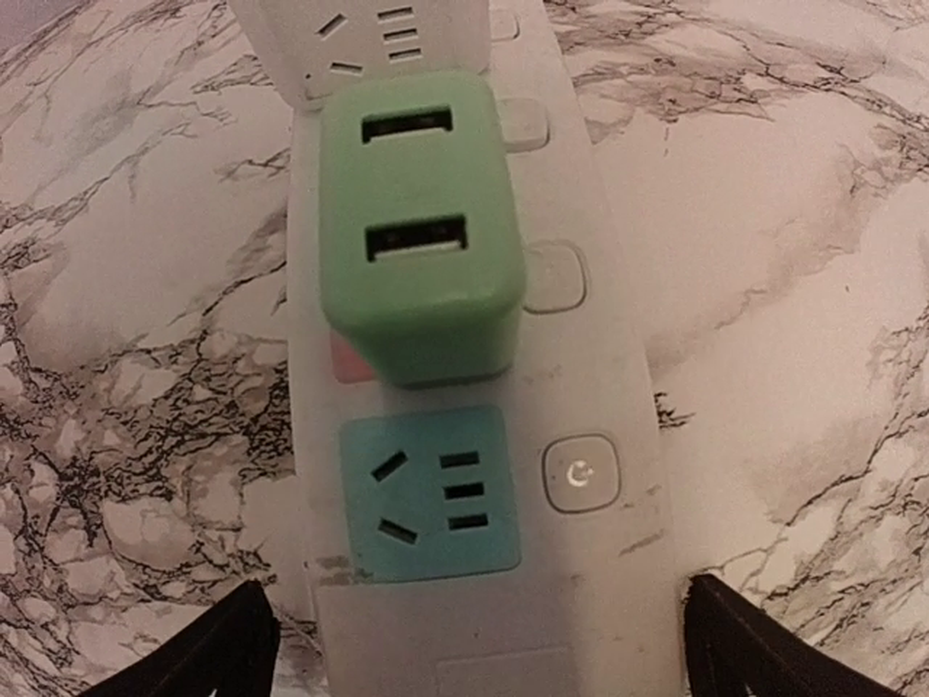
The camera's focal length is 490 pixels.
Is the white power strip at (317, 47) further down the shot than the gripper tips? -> no
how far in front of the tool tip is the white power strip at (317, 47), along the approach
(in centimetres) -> roughly 4.7 cm
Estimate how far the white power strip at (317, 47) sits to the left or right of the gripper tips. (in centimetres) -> left 3.5 cm
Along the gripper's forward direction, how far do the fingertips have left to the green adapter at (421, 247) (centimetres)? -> roughly 0.5 cm
